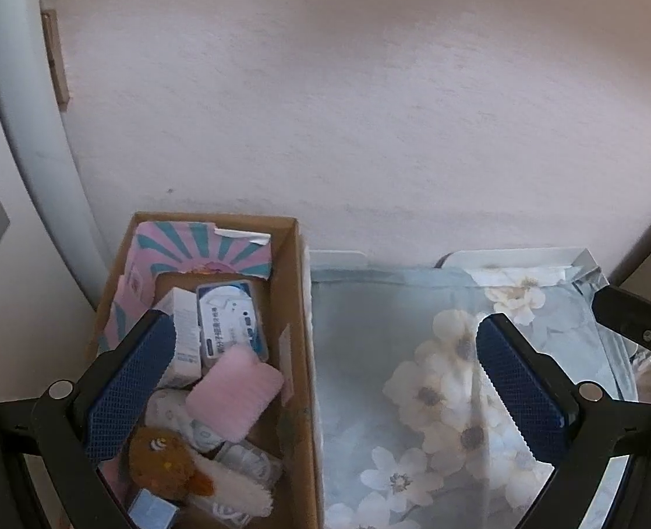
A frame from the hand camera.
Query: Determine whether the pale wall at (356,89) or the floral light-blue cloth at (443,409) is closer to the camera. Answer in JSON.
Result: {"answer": "pale wall"}
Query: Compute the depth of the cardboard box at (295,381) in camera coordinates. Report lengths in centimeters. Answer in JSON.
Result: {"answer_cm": 27.5}
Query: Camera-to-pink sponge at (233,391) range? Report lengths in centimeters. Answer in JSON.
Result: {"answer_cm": 26.9}
